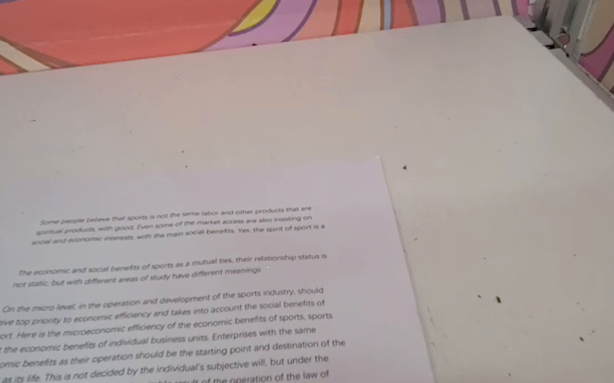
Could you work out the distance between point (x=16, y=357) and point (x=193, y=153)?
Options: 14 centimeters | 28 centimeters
14 centimeters
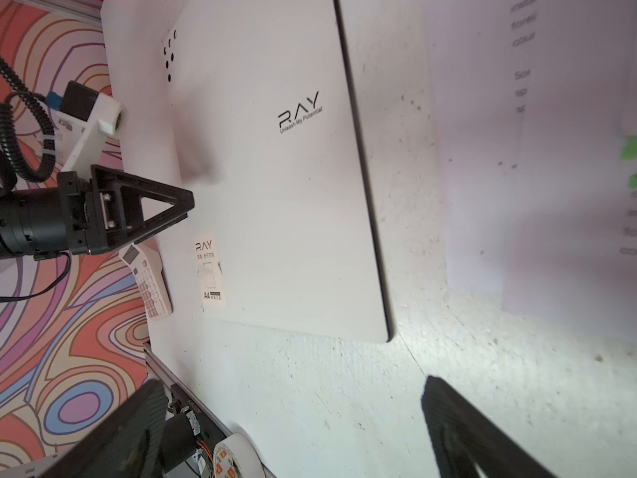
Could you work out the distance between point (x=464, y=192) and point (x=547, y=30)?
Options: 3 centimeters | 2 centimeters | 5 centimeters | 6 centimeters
6 centimeters
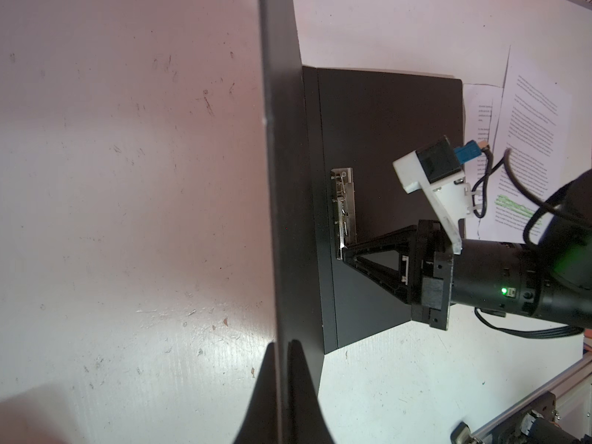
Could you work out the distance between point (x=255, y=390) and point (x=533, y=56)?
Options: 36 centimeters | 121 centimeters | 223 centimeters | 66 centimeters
66 centimeters
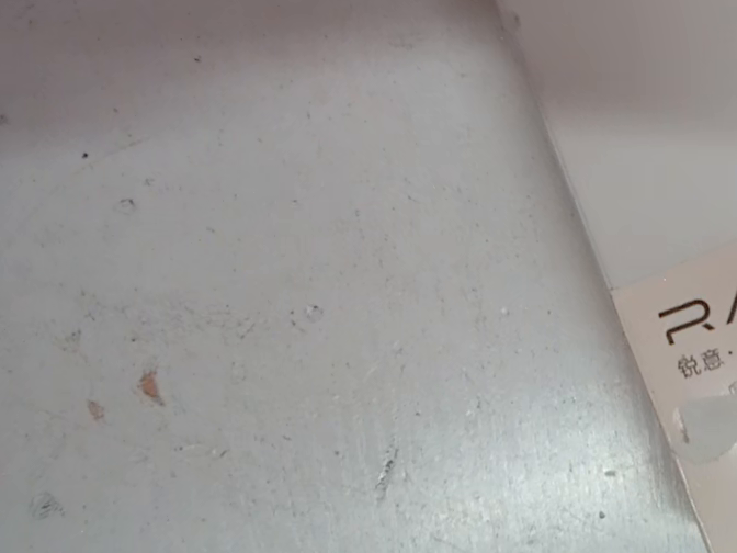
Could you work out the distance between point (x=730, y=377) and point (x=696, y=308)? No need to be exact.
2 centimeters.
